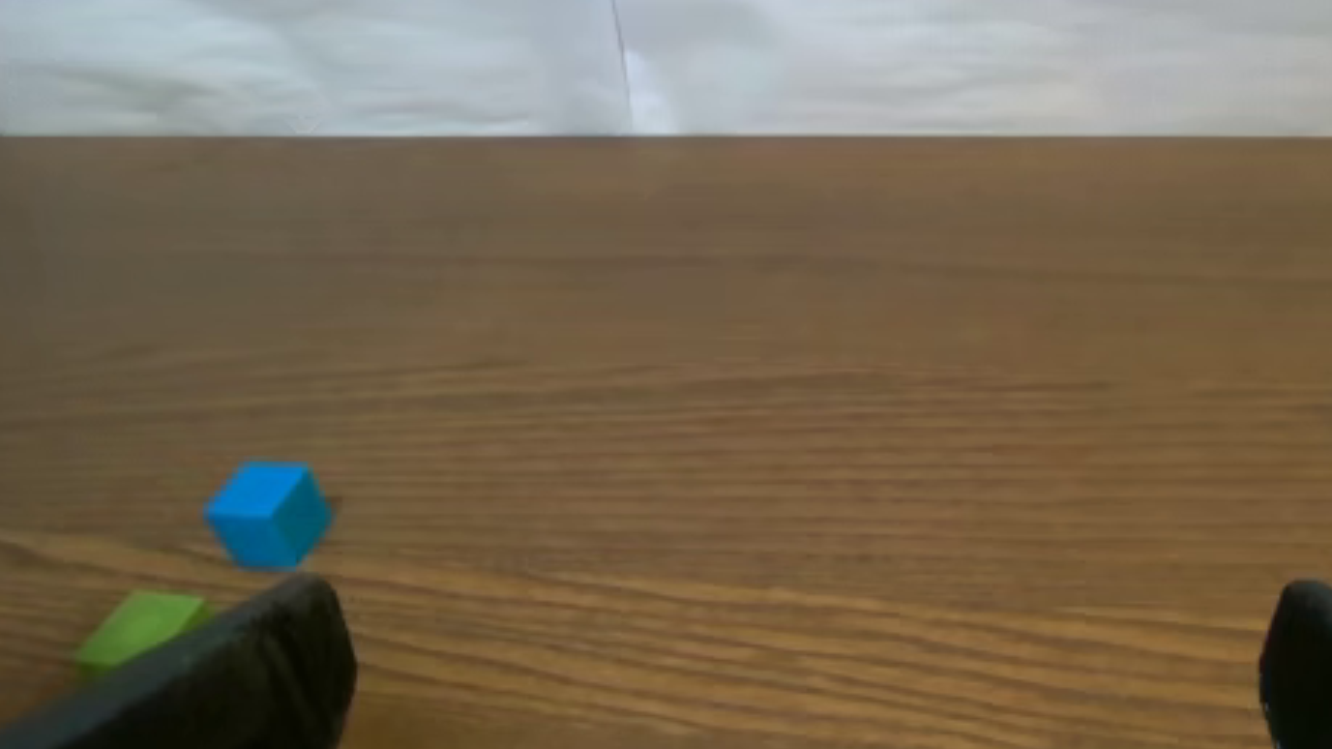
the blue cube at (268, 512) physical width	0.038 meters
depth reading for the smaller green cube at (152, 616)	0.288 meters
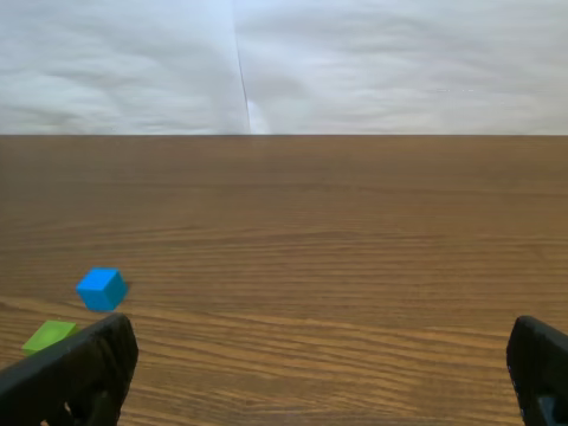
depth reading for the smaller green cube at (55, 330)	0.288 meters
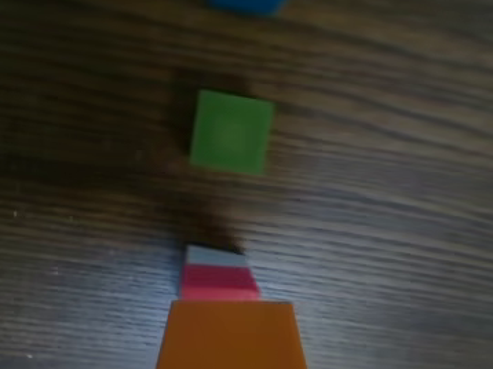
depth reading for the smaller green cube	0.155 meters
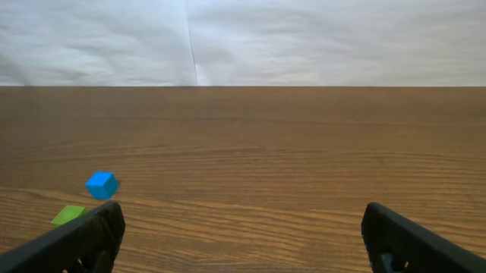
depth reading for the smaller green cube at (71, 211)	0.288 meters
